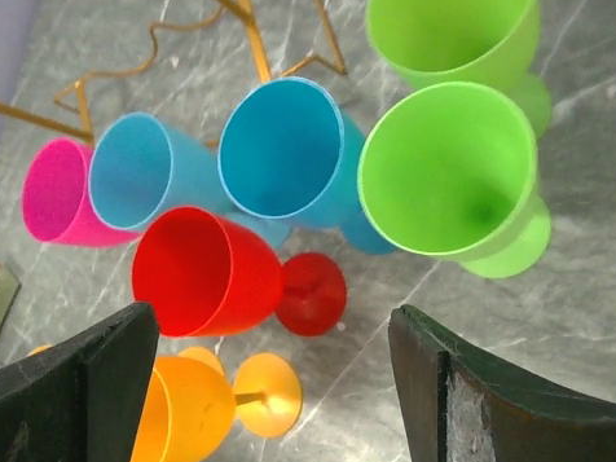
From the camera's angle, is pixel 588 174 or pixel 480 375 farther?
pixel 588 174

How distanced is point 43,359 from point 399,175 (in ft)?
0.726

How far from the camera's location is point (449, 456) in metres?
0.094

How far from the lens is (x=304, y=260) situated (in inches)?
17.85

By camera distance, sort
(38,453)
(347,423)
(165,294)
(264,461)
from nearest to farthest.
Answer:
(38,453) < (165,294) < (347,423) < (264,461)

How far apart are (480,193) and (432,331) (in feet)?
0.765

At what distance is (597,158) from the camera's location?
1.180 feet

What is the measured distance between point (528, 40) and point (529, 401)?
233 millimetres

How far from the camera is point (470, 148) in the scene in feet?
0.971

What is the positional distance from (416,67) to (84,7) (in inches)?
22.36

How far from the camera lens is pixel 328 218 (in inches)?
11.96

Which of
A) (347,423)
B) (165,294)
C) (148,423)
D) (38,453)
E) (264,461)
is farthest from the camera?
(264,461)

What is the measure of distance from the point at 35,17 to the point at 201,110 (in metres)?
0.402

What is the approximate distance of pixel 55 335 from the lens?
61.4cm

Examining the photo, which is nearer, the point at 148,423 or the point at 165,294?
the point at 165,294

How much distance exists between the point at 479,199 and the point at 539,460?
28.8cm

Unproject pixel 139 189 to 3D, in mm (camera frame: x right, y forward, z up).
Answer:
(-134, 399, 32)

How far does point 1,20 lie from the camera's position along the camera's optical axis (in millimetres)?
733

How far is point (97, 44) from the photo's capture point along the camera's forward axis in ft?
2.173

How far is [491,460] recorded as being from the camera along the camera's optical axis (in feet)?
0.244

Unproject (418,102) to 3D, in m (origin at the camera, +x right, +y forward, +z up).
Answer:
(0.055, 0.259, 0.064)

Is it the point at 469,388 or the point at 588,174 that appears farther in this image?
the point at 588,174

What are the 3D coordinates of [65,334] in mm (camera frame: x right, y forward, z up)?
(-296, 604, -126)
